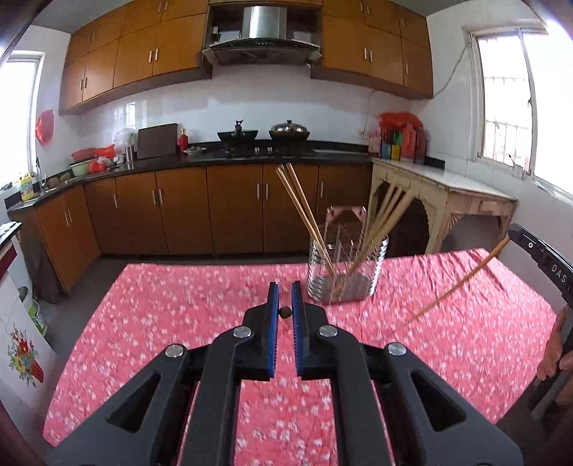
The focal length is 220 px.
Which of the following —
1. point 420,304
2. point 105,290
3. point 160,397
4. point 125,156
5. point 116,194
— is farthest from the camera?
point 125,156

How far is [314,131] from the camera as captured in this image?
6.077 feet

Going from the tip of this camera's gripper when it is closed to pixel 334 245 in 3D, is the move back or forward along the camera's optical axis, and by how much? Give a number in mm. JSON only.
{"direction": "forward", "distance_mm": 249}

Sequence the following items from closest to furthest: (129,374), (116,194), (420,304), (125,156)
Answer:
(129,374) < (420,304) < (116,194) < (125,156)

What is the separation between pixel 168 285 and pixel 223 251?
1.223 m

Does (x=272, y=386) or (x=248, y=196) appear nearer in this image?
(x=272, y=386)

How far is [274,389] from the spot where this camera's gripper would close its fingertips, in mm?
211

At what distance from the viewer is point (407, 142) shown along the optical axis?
1600 millimetres

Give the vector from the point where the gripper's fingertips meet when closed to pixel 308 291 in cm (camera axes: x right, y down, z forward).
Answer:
(4.5, 8.1, 29.4)

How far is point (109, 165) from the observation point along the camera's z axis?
4.934 ft

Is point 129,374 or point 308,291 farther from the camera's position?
point 308,291

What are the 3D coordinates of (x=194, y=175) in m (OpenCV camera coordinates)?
(-0.607, -0.378, 1.344)

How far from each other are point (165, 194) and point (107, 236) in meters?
0.731

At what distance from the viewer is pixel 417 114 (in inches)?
68.41

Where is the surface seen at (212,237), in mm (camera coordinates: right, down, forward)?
(-540, 31, 1562)

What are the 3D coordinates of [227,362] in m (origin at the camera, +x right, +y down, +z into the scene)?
(-0.018, 0.040, 0.059)

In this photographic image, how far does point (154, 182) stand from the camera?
1.314 meters

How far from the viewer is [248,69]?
1530mm

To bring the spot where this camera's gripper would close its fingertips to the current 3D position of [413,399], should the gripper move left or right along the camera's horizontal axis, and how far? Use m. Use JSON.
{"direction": "right", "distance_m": 0.035}

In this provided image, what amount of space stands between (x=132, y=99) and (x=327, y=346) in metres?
2.413

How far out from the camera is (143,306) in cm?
35.5

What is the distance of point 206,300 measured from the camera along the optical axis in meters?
0.399

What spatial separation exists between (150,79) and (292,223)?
1.631m

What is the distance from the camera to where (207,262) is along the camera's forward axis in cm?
159.9

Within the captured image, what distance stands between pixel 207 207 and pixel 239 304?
1.191 m

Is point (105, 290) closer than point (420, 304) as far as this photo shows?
No

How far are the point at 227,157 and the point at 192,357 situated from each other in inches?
58.90
